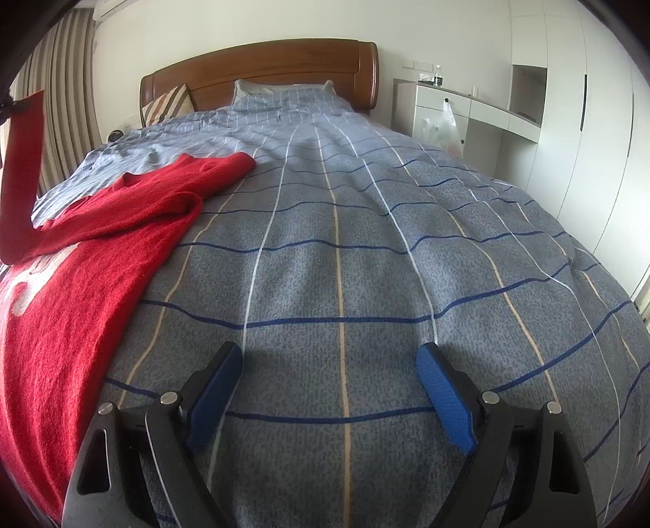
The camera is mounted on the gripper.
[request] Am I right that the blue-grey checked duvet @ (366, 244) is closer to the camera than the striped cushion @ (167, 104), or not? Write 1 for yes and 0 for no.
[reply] 1
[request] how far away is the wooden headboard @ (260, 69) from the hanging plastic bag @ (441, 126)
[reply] about 47.8 inches
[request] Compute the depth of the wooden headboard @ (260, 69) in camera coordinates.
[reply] about 46.0 inches
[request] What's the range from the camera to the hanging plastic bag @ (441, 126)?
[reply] about 47.4 inches
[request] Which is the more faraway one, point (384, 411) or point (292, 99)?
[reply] point (292, 99)
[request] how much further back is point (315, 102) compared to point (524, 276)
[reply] about 38.2 inches
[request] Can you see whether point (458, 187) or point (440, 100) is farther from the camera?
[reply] point (440, 100)
